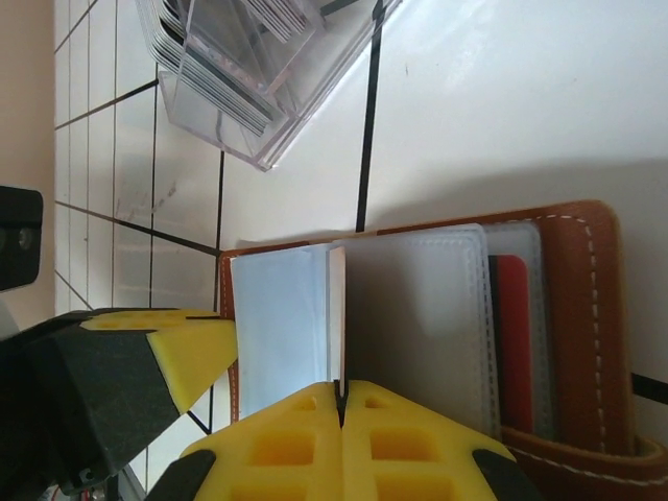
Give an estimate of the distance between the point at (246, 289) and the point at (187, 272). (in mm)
Just about 88 mm.

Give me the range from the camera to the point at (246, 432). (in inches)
Around 2.7 in.

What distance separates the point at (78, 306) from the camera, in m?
About 0.483 m.

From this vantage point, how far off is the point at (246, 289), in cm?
It's 16.8 cm away.

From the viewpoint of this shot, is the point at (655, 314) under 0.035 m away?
No.

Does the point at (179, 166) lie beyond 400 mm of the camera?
No.

